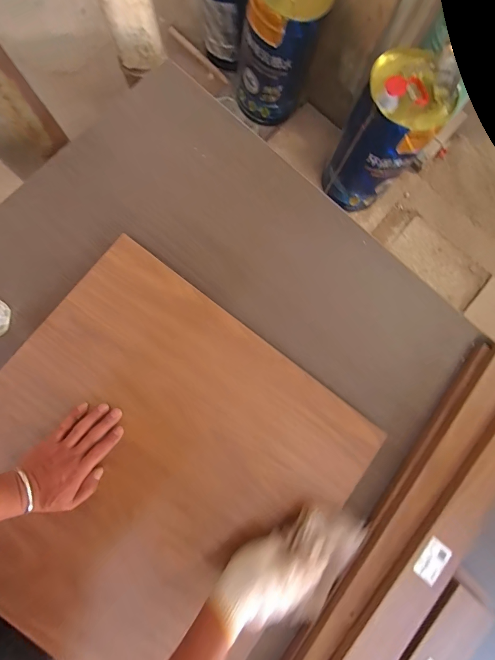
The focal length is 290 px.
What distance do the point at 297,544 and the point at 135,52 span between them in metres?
1.03

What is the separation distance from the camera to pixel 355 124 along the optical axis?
3.137ft

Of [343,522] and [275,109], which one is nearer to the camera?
[343,522]

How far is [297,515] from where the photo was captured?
45.8cm

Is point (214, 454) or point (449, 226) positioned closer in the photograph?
point (214, 454)

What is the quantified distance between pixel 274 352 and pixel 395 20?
3.880ft

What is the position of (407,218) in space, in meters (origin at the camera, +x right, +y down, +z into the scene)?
(0.694, -0.483, 1.245)

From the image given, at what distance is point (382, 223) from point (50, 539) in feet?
4.65

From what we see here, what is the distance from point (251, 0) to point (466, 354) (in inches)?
46.63

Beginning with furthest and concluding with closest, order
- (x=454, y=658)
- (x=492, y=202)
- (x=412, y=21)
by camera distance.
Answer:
(x=492, y=202), (x=412, y=21), (x=454, y=658)

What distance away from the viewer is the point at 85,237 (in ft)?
1.91

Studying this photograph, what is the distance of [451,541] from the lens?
464 millimetres

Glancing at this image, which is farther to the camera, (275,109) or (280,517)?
(275,109)

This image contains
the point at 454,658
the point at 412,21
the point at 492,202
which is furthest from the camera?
the point at 492,202

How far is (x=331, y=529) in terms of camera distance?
0.47 metres

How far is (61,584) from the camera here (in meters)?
0.46

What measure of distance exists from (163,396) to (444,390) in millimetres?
517

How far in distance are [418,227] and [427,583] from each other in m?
1.25

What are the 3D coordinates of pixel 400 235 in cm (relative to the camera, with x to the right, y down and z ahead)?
(65.8, -40.8, 123.7)

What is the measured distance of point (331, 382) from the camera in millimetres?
672

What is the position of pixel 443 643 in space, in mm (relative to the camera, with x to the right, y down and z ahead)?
(297, 475, 434)

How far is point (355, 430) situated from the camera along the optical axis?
48.3 centimetres

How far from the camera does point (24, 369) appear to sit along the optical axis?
475mm
